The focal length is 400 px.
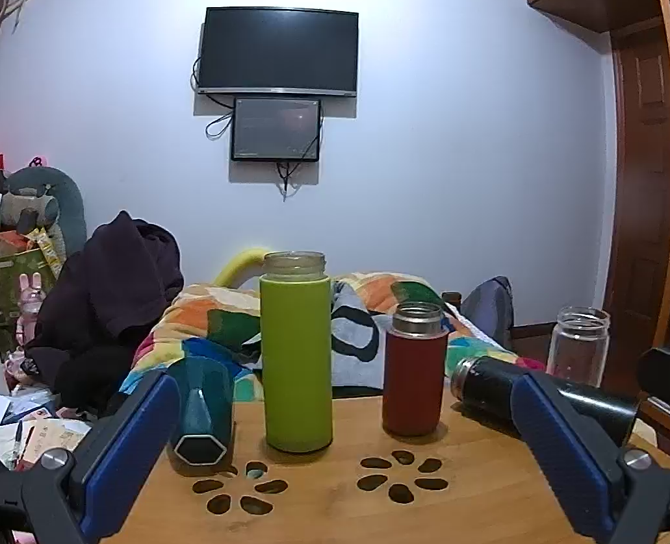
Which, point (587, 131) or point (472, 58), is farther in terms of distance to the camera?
point (587, 131)

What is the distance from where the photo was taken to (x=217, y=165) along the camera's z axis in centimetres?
178.8

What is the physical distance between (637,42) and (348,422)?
2.82m

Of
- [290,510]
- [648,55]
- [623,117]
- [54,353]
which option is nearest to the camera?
[290,510]

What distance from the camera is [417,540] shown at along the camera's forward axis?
0.758 feet

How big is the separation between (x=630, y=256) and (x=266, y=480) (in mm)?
2607

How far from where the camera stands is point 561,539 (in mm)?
205

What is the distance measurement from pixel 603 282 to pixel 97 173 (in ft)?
10.21

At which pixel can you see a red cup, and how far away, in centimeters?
(413, 370), 36.3 centimeters

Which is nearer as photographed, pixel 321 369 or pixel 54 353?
pixel 321 369

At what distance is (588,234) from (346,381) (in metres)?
2.36

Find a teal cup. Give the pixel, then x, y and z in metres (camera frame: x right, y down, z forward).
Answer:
(202, 416), at (-0.114, 0.124, 0.313)

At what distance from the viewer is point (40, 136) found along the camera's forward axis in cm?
156.5

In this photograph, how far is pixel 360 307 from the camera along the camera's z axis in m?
0.79

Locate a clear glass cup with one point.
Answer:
[581,345]

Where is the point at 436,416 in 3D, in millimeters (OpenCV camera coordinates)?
(103, 149, 381)

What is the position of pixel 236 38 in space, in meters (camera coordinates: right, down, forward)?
(-0.472, -1.095, 1.613)

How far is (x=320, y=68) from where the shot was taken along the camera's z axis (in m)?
1.71

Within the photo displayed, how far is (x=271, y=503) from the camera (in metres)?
0.27

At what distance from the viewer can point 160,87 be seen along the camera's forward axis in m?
1.65

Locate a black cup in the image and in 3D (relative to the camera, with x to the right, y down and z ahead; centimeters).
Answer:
(489, 389), at (16.1, 12.4, 38.5)

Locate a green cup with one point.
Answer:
(296, 354)
